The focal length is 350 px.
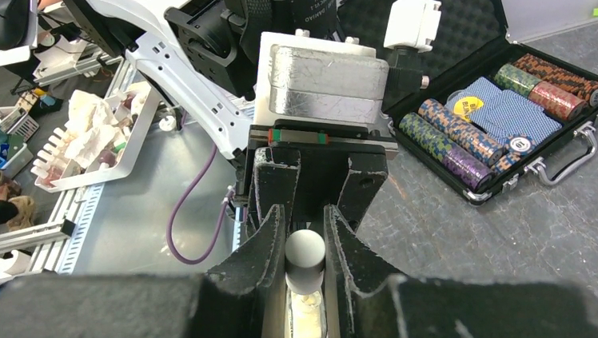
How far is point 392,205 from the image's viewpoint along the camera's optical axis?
21.47 inches

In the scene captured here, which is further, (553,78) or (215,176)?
(215,176)

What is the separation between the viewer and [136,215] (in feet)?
2.331

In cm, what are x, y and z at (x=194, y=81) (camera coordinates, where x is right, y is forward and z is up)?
(-14.0, 47.1, 11.7)

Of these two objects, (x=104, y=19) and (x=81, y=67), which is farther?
(x=81, y=67)

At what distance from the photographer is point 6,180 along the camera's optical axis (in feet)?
7.425

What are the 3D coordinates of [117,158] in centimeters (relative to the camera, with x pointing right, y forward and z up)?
(-40.2, 77.7, 2.3)

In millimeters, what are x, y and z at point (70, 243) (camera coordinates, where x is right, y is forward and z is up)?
(-467, 718, -152)

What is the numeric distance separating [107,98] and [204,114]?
60.2 cm

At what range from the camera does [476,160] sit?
0.497 meters

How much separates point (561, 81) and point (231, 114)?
20.59 inches

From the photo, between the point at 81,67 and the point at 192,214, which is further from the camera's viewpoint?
the point at 81,67

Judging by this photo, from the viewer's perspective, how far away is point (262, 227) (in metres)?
0.113

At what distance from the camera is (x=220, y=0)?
10.86 inches

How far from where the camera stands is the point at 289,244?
0.125 meters

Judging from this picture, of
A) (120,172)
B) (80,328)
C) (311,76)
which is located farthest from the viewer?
(120,172)

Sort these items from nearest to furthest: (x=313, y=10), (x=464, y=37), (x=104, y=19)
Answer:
1. (x=313, y=10)
2. (x=104, y=19)
3. (x=464, y=37)

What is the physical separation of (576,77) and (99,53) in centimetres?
134.2

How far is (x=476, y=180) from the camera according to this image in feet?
1.573

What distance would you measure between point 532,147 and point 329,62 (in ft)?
1.667

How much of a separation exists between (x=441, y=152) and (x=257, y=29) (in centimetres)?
41.0

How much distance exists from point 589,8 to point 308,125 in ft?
2.781

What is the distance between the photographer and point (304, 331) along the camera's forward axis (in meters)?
0.186
